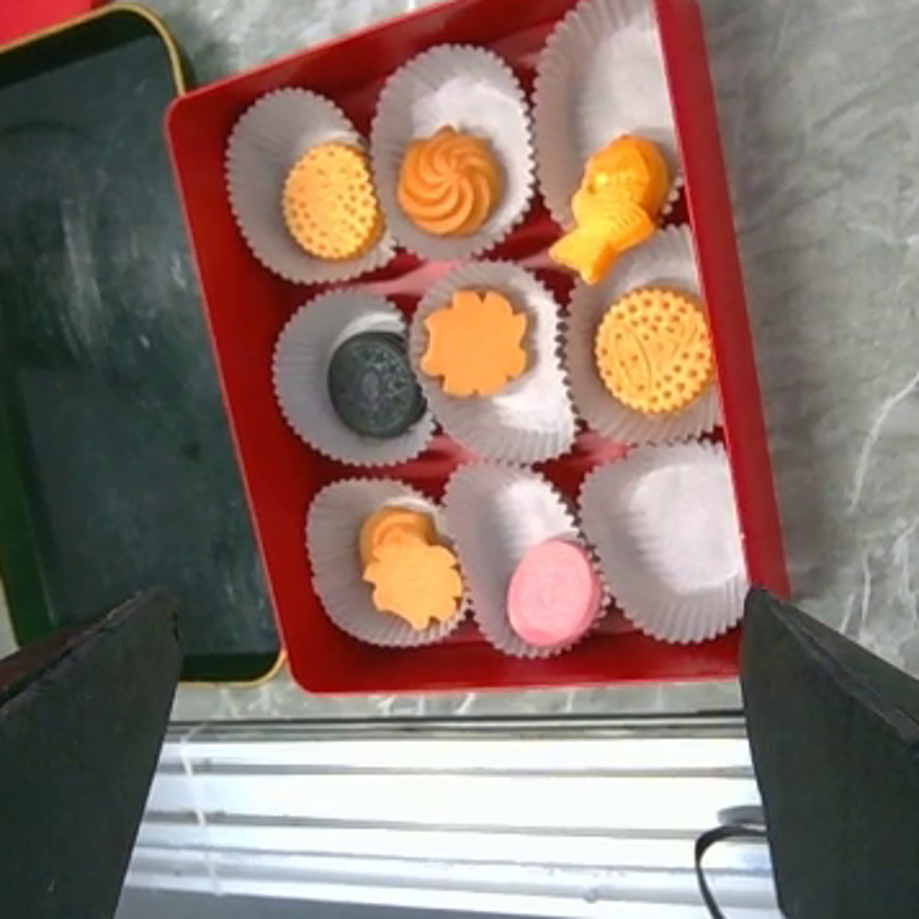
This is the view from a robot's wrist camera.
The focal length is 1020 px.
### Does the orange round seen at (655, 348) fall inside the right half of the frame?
yes

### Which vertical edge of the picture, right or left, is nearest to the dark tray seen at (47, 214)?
left

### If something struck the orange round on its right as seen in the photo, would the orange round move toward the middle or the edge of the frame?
the middle

